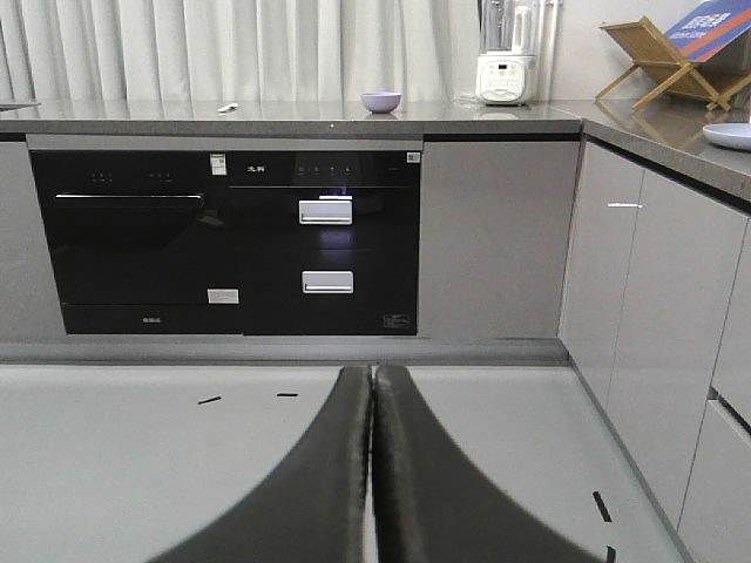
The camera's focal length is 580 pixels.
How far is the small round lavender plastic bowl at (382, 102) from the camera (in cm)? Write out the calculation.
Physical size: about 11.7 cm
Opposite edges: (362, 102), (399, 102)
Apparent size = 399 - 362 = 37 px
Distance = focal length * physical size / apparent size = 580 * 11.7 / 37 = 183.4 cm
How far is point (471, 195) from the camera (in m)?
1.75
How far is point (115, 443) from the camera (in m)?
1.59
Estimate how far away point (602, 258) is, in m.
1.53
